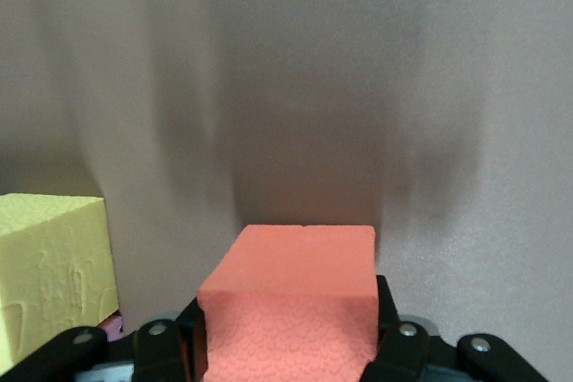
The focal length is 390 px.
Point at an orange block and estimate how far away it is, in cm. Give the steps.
Position in the image: (287, 302)
Edge pixels: (202, 310), (377, 310)
Apparent span = 377 - 202 = 175 px
Real span ≈ 5.6 cm
Depth = focal length × real span / apparent span = 390 × 5.6 / 175 = 12.5 cm
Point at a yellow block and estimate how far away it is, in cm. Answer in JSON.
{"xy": [56, 264], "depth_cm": 17.4}
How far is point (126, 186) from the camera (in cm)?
19.6
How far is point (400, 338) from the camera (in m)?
0.110
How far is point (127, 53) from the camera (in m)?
0.181
